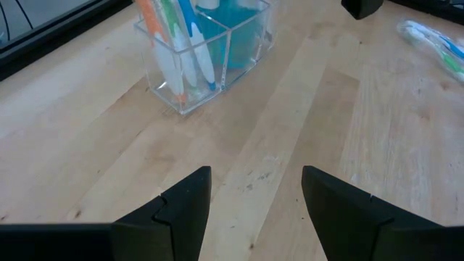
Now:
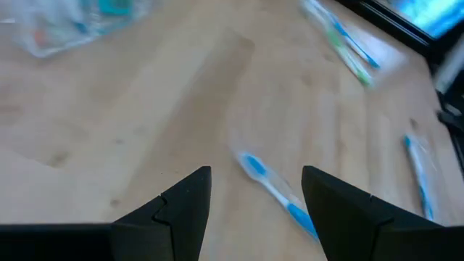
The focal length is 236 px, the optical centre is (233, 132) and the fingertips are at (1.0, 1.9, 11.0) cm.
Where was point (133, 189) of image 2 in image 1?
[266, 234]
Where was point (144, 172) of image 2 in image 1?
[274, 217]
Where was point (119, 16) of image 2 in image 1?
[239, 70]
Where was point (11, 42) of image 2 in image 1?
[164, 103]
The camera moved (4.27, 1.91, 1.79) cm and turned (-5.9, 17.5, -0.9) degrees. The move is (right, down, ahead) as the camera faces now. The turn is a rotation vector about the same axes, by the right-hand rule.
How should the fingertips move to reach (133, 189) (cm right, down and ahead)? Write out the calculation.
Same point in image 1: (266, 234)
Lens distortion: small
Corrected for the turn = (266, 234) rotated by (5.9, -17.5, 0.9) degrees = (192, 207)
Shift in x = 192 - 133 = 59 px
Pixels from centre = 192 - 233 = -41 px
Depth = (focal length * move right - pixels from centre * move ahead) / shift = (236 * 4.27 - (-41) * 1.79) / 59 = (1007.72 - (-73.39)) / 59 = 1081.11 / 59 = 18.3 cm
Right of the camera = (x - centre x) * depth / focal length = (133 - 233) * 18.3 / 236 = -7.8 cm
Down from the camera = (y - centre y) * depth / focal length = (189 - 132) * 18.3 / 236 = 4.4 cm
From the fingertips = (right, down, depth) - fingertips = (-7.8, 4.4, 18.3) - (1.0, 1.9, 11.0) = (-8.8, 2.5, 7.3) cm
Would closing now pinch that exact spot? no
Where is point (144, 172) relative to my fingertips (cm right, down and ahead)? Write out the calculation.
Same point in image 1: (274, 217)
Lens distortion: small
Corrected for the turn = (274, 217) rotated by (5.9, -17.5, 0.9) degrees = (200, 190)
Shift in x = 200 - 144 = 56 px
Pixels from centre = 200 - 233 = -33 px
Depth = (focal length * move right - pixels from centre * move ahead) / shift = (236 * 4.27 - (-33) * 1.79) / 56 = (1007.72 - (-59.07)) / 56 = 1066.79 / 56 = 19.0 cm
Right of the camera = (x - centre x) * depth / focal length = (144 - 233) * 19.0 / 236 = -7.2 cm
Down from the camera = (y - centre y) * depth / focal length = (172 - 132) * 19.0 / 236 = 3.2 cm
From the fingertips = (right, down, depth) - fingertips = (-7.2, 3.2, 19.0) - (1.0, 1.9, 11.0) = (-8.2, 1.3, 8.0) cm
Would closing now pinch that exact spot? no
